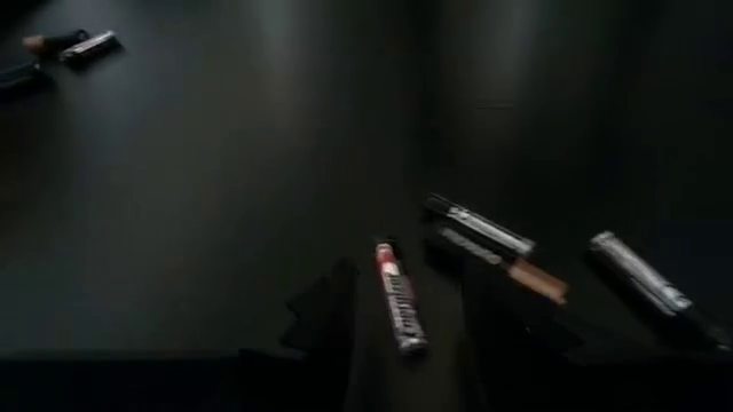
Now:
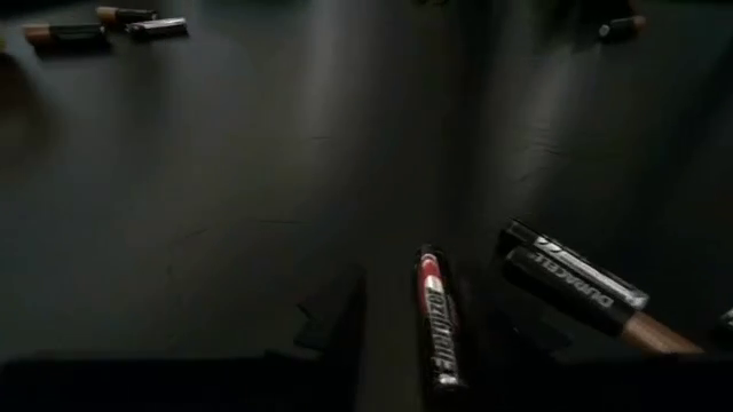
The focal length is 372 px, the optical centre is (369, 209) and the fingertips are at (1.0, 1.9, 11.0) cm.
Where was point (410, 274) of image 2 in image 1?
[371, 261]
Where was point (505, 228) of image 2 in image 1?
[425, 204]
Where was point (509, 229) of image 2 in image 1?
[427, 205]
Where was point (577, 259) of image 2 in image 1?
[482, 221]
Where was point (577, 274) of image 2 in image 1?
[479, 236]
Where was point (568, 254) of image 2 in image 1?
[474, 218]
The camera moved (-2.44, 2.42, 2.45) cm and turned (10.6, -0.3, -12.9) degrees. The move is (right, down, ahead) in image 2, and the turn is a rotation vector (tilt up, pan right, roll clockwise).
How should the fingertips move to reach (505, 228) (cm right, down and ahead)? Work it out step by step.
Same point in image 1: (425, 204)
Lens distortion: small
Without the rotation = (425, 204) rotated by (-10.6, 0.3, 12.9) degrees = (420, 286)
Disparity in x = 420 - 505 = -85 px
Pixels from centre = 420 - 369 = 51 px
Depth = (focal length * move right - pixels from centre * move ahead) / disparity = (372 * (-2.44) - 51 * 2.45) / (-85) = (-907.68 - 124.95) / (-85) = -1032.63 / (-85) = 12.1 cm
Right of the camera = (x - centre x) * depth / focal length = (505 - 369) * 12.1 / 372 = 4.4 cm
Down from the camera = (y - centre y) * depth / focal length = (228 - 209) * 12.1 / 372 = 0.6 cm
Offset = (right, down, depth) - fingertips = (4.4, 0.6, 12.1) - (1.0, 1.9, 11.0) = (3.4, -1.3, 1.1) cm
Would closing now pinch that exact spot? no
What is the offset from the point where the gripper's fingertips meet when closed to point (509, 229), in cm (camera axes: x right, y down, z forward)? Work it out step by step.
Same point in image 1: (427, 205)
Lens distortion: small
Without the rotation = (427, 205) rotated by (-10.6, 0.3, 12.9) degrees = (422, 288)
Disparity in x = 422 - 509 = -87 px
Pixels from centre = 422 - 369 = 53 px
Depth = (focal length * move right - pixels from centre * move ahead) / disparity = (372 * (-2.44) - 53 * 2.45) / (-87) = (-907.68 - 129.85) / (-87) = -1037.53 / (-87) = 11.9 cm
Right of the camera = (x - centre x) * depth / focal length = (509 - 369) * 11.9 / 372 = 4.5 cm
Down from the camera = (y - centre y) * depth / focal length = (229 - 209) * 11.9 / 372 = 0.6 cm
Offset = (right, down, depth) - fingertips = (4.5, 0.6, 11.9) - (1.0, 1.9, 11.0) = (3.5, -1.3, 0.9) cm
Would closing now pinch that exact spot? maybe
